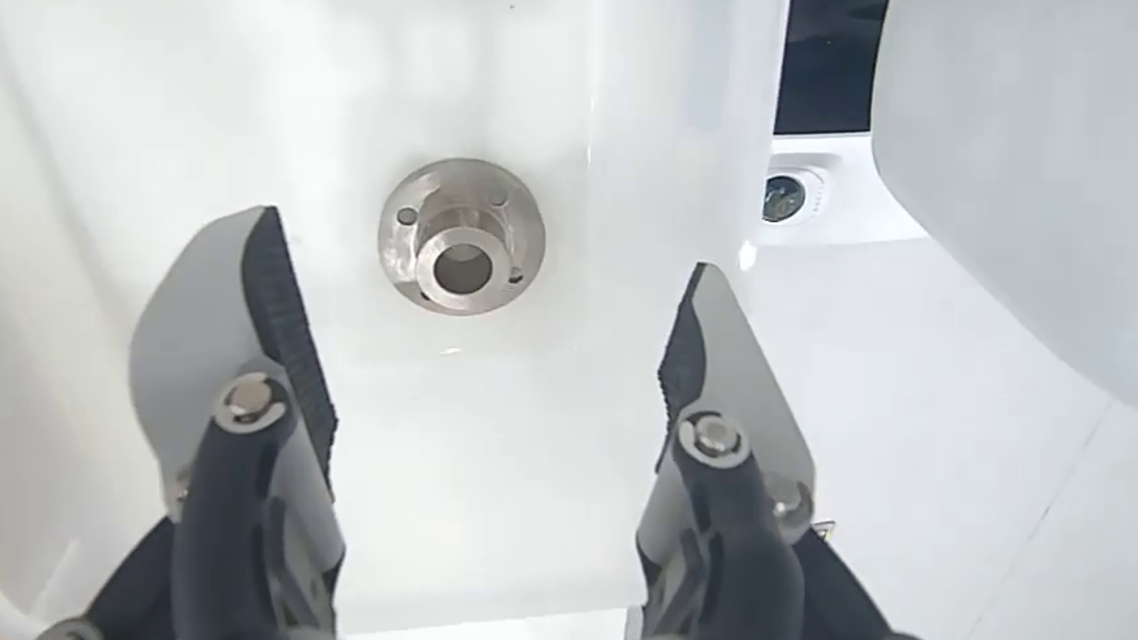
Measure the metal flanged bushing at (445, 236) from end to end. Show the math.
True span ≈ 5.4 cm
Opposite edges: (379, 236), (544, 236)
Span in the image = 544 − 379 = 165 px
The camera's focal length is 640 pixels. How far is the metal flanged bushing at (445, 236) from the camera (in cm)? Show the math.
Depth = focal length × true span ÷ span in the image = 640 × 5.4 ÷ 165 = 20.9 cm
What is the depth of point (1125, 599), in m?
1.740
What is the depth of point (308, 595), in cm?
7.7
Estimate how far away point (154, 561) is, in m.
0.076
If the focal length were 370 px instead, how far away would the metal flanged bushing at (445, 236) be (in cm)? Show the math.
Depth = focal length × true span ÷ span in the image = 370 × 5.4 ÷ 165 = 12.1 cm
